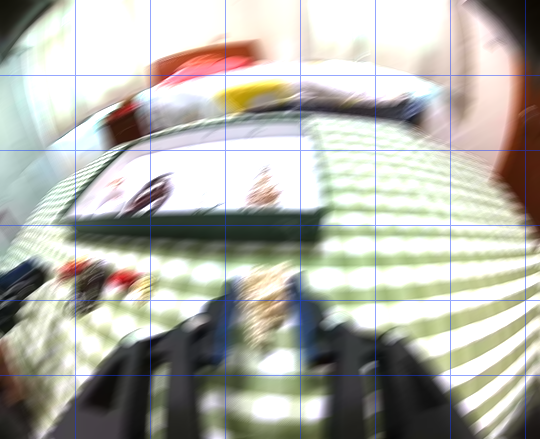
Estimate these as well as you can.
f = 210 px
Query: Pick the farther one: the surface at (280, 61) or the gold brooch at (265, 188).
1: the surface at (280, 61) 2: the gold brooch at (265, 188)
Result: 1
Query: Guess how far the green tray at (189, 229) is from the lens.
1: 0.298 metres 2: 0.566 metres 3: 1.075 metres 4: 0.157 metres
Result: 4
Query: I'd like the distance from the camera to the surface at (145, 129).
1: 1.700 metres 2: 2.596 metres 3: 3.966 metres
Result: 1
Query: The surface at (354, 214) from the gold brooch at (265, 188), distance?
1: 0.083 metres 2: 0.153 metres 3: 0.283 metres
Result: 1
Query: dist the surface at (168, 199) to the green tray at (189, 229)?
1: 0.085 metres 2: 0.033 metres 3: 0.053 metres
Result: 1
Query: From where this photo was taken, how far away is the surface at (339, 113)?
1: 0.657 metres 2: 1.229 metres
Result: 1
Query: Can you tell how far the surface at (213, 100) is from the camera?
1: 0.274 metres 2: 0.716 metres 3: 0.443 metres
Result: 3
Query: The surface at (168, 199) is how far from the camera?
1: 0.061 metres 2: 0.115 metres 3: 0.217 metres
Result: 3
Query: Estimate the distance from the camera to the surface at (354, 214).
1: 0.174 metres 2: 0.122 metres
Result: 1
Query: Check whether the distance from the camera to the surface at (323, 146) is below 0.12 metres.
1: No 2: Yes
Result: 1
